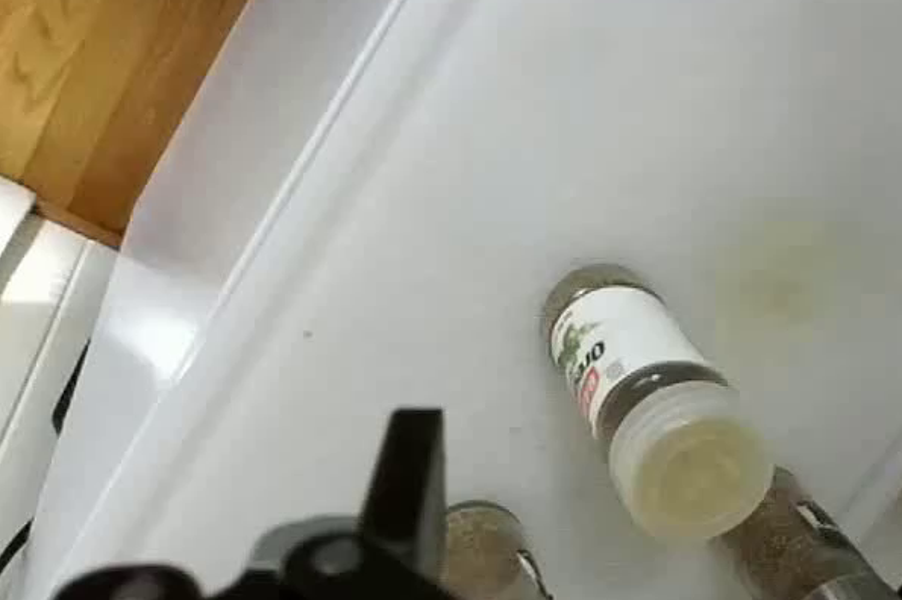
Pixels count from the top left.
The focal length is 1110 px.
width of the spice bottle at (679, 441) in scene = 0.041 m.
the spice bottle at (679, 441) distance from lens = 0.308 m.
